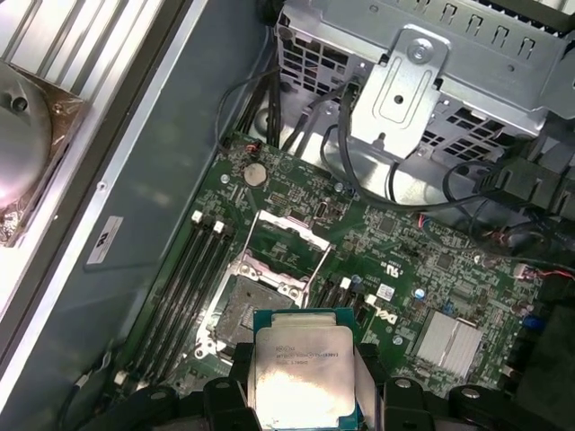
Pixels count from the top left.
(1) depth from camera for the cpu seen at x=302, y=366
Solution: Approximately 153 millimetres
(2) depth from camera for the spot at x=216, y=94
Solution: Approximately 260 millimetres
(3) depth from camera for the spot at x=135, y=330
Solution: Approximately 307 millimetres
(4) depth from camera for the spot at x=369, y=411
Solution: Approximately 118 millimetres
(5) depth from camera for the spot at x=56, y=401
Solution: Approximately 242 millimetres
